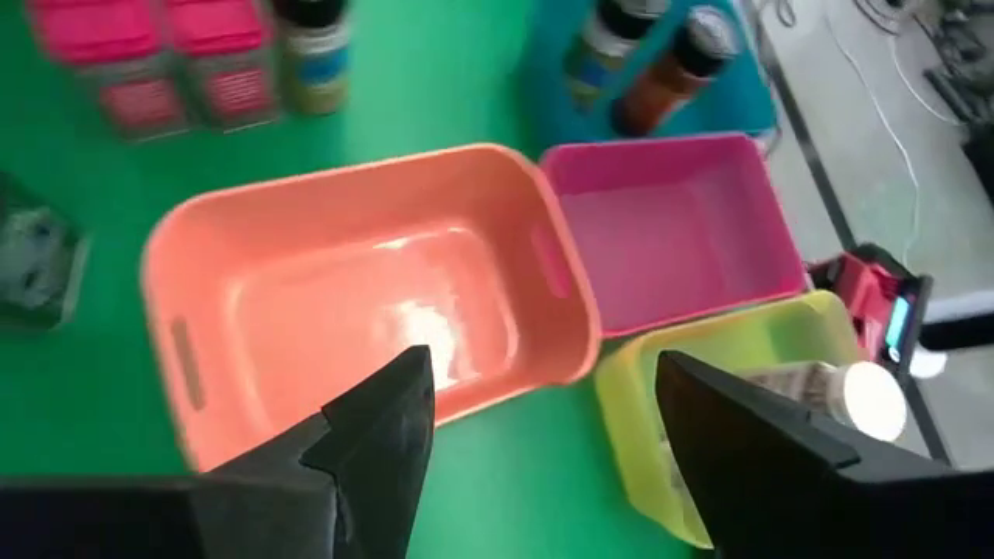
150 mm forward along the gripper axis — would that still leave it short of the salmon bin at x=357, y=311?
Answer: yep
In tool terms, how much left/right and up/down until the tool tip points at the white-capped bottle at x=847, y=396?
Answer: Move 189 mm to the right and 107 mm down to align with the white-capped bottle at x=847, y=396.
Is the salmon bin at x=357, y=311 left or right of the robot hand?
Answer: Should be left.
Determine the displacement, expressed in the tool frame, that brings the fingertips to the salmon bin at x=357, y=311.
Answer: The TCP reaches the salmon bin at x=357, y=311 after a tool-frame translation of 102 mm to the left, 75 mm down and 199 mm forward.
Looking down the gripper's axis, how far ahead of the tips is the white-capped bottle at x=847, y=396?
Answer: Something like 151 mm.
